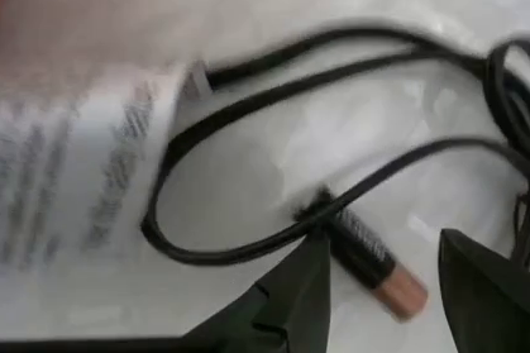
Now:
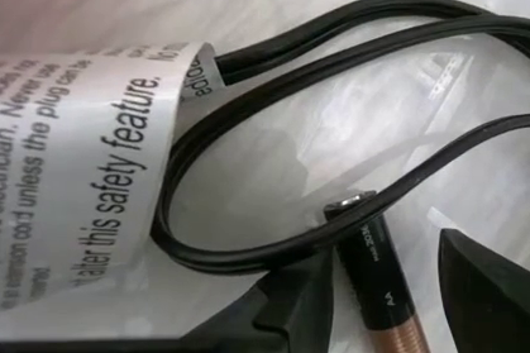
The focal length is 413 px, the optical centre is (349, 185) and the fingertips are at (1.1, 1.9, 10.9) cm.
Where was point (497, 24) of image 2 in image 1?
[445, 55]
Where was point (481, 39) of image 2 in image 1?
[431, 67]
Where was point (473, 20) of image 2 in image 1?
[423, 52]
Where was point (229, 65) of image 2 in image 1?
[218, 78]
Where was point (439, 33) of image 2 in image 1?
[396, 59]
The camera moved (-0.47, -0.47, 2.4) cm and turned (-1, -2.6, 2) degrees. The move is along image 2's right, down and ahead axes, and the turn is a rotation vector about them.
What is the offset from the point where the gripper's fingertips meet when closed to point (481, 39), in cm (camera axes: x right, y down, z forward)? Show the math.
Match in image 1: (431, 67)
Lens distortion: small
Without the rotation = (431, 67) rotated by (1, 2.6, -2) degrees = (447, 55)
Disparity in x = 447 - 481 = -34 px
Pixels from centre = 447 - 349 = 98 px
Depth = (focal length · move right - pixels from centre · move ahead) / disparity = (413 · (-0.47) - 98 · 2.4) / (-34) = (-194.11 - 235.2) / (-34) = -429.31 / (-34) = 12.6 cm
Right of the camera = (x - centre x) · depth / focal length = (481 - 349) · 12.6 / 413 = 4.0 cm
Down from the camera = (y - centre y) · depth / focal length = (39 - 185) · 12.6 / 413 = -4.5 cm
From the fingertips = (right, down, depth) - fingertips = (4.0, -4.5, 12.6) - (1.1, 1.9, 10.9) = (2.9, -6.4, 1.7) cm
Would closing now pinch that exact spot? no
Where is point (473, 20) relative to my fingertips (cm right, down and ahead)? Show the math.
Match in image 1: (423, 52)
Lens distortion: small
Without the rotation = (423, 52) rotated by (1, 2.6, -2) degrees = (438, 40)
Disparity in x = 438 - 473 = -35 px
Pixels from centre = 438 - 349 = 89 px
Depth = (focal length · move right - pixels from centre · move ahead) / disparity = (413 · (-0.47) - 89 · 2.4) / (-35) = (-194.11 - 213.6) / (-35) = -407.71 / (-35) = 11.6 cm
Right of the camera = (x - centre x) · depth / focal length = (473 - 349) · 11.6 / 413 = 3.5 cm
Down from the camera = (y - centre y) · depth / focal length = (20 - 185) · 11.6 / 413 = -4.6 cm
From the fingertips = (right, down, depth) - fingertips = (3.5, -4.6, 11.6) - (1.1, 1.9, 10.9) = (2.4, -6.5, 0.7) cm
Would closing now pinch that exact spot? no
